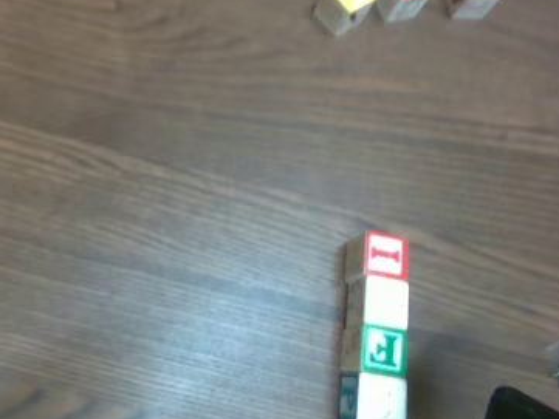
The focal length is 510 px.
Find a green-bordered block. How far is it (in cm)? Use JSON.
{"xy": [384, 342], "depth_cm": 30.9}
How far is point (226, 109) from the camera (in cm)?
37.0
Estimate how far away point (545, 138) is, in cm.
41.3
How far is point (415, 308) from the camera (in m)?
0.35
